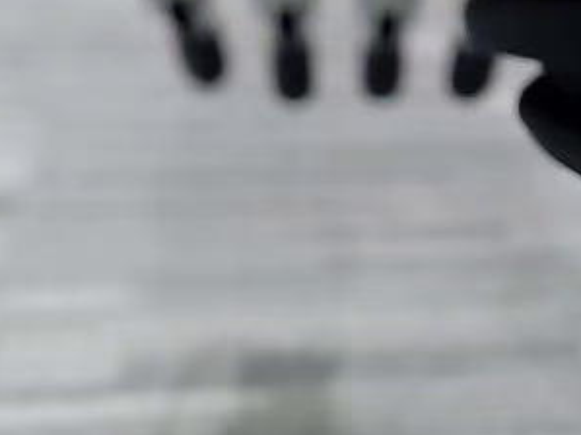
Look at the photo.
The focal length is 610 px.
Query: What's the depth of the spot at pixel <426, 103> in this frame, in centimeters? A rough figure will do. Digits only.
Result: 61
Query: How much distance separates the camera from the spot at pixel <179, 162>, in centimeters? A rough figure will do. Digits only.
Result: 59
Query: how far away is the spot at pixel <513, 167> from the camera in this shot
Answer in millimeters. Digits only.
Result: 580
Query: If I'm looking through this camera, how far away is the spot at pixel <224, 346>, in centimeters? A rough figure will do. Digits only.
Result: 53
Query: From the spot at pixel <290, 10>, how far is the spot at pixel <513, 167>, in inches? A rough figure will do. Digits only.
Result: 19
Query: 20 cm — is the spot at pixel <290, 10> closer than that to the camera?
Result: yes
